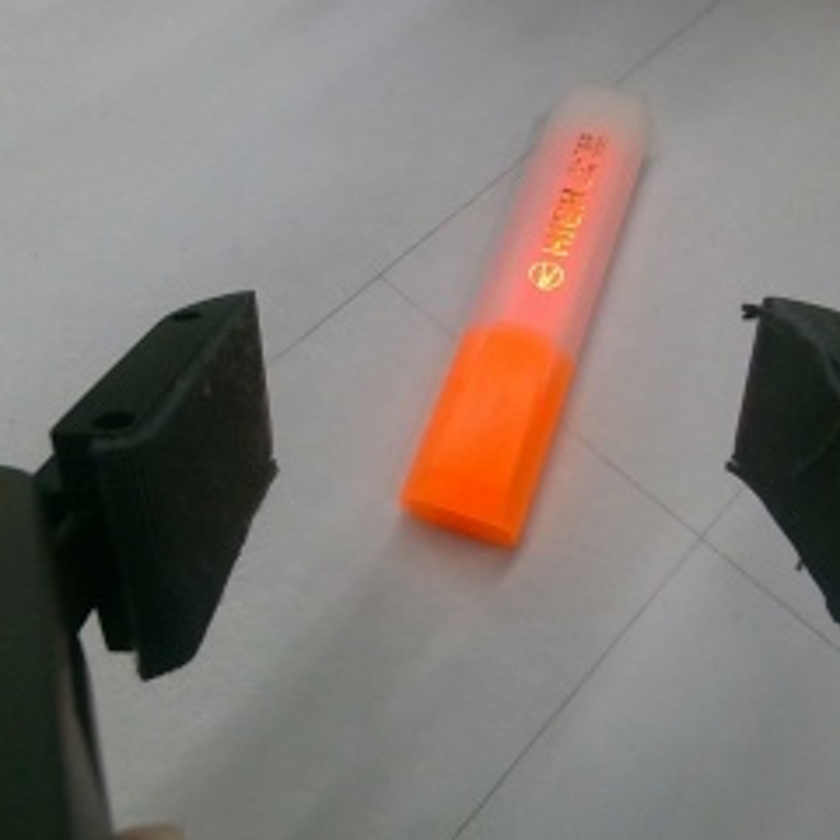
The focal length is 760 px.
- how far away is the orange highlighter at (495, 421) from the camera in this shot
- 15 centimetres.
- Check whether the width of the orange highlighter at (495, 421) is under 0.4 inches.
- nope
